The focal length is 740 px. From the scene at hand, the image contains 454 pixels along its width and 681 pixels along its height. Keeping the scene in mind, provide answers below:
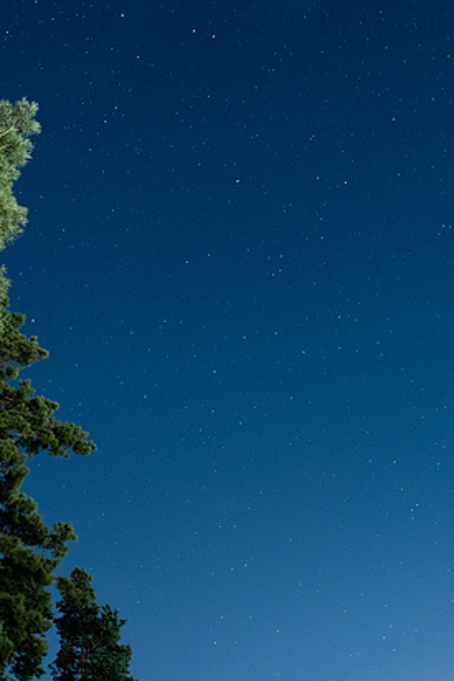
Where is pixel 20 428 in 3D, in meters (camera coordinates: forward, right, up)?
(22.89, -6.36, -2.70)

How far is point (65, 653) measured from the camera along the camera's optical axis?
1461 inches

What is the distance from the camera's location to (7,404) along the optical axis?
23.6 metres

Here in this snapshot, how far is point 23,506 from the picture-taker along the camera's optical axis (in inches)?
887

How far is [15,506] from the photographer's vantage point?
73.6 feet

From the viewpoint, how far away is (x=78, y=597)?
3582cm

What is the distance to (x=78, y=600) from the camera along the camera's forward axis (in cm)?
3627

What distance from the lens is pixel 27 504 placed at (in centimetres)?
2261

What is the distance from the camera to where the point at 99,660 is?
36.3 meters
